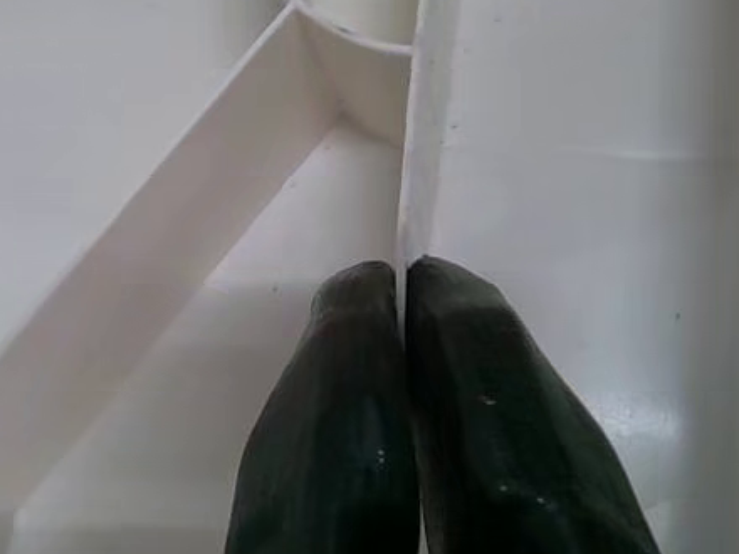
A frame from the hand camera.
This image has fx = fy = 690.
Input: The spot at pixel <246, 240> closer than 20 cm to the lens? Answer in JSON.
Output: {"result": true}
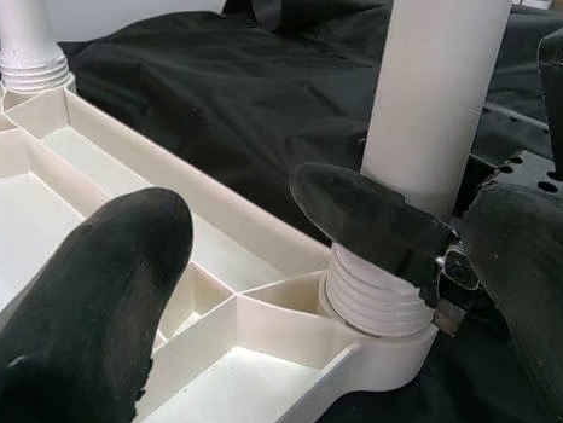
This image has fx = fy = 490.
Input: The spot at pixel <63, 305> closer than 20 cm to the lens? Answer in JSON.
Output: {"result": true}
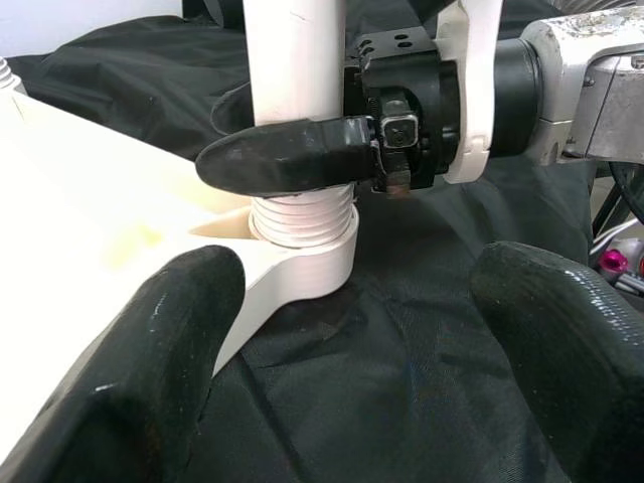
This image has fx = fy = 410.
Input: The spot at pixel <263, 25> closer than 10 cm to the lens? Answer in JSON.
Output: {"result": false}
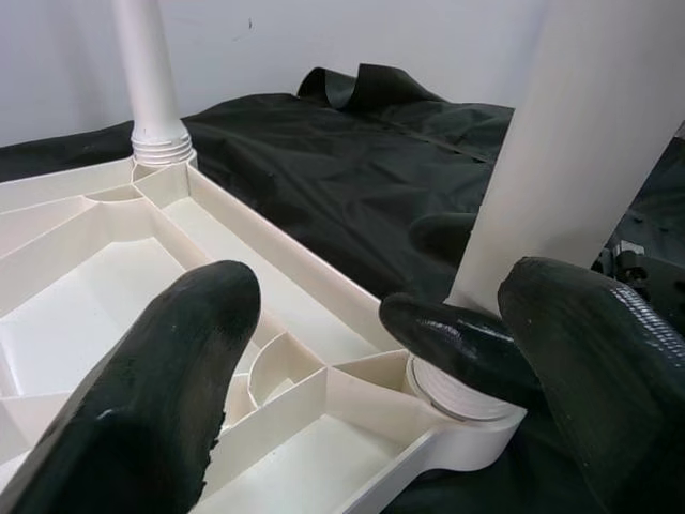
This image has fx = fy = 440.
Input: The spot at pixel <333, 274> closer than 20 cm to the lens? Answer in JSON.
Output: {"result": false}
